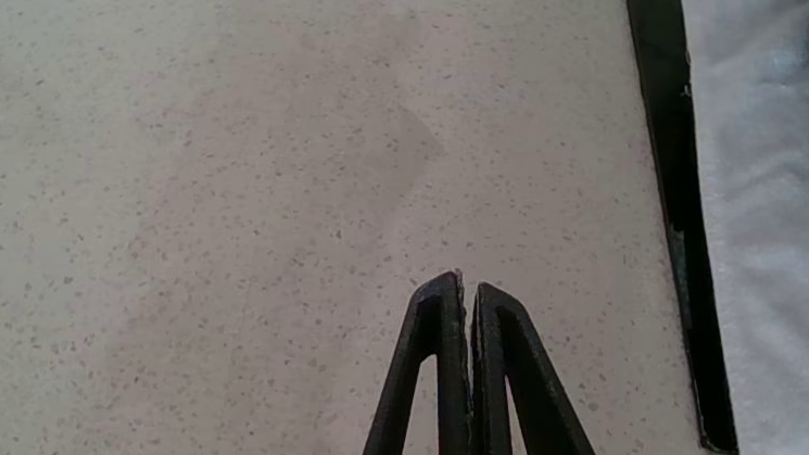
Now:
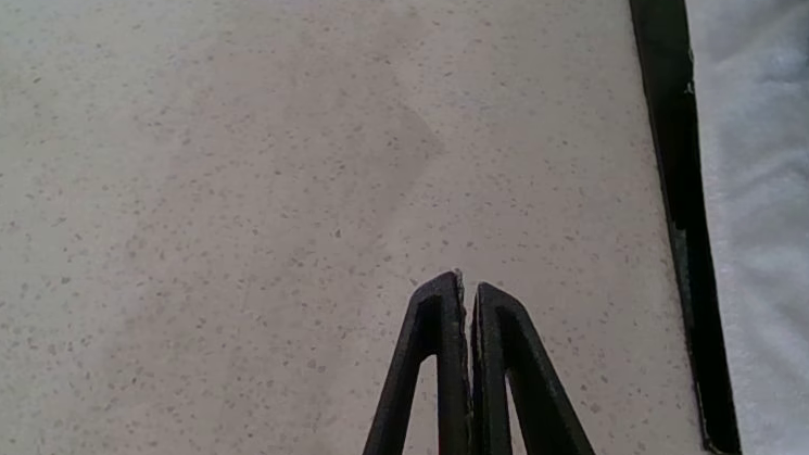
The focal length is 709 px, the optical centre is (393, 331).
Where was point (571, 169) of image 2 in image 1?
[569, 170]
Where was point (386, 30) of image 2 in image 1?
[385, 33]
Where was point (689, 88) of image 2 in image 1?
[685, 90]
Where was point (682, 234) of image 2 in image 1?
[679, 235]
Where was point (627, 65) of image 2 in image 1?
[624, 68]
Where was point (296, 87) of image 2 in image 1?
[297, 89]
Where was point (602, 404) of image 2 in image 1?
[600, 402]
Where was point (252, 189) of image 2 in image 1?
[253, 190]
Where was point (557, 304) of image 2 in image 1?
[555, 303]
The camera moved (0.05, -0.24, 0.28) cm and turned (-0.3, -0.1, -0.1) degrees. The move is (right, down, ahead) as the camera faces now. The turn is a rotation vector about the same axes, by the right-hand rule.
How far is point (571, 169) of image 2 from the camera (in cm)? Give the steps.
Match in image 1: (569, 170)
Lens distortion: small
Without the rotation = (569, 170) rotated by (0.3, 0.1, 0.1) degrees = (571, 166)
Disparity in y = 166 - 169 = -3 px, too small to triangulate
Estimated depth ≈ 37.4 cm
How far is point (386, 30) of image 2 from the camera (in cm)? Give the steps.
Match in image 1: (385, 33)
Lens distortion: small
Without the rotation = (385, 33) rotated by (0.3, 0.1, 0.1) degrees = (387, 29)
Disparity in x = 387 - 386 = 1 px, too small to triangulate
Estimated depth ≈ 41.8 cm
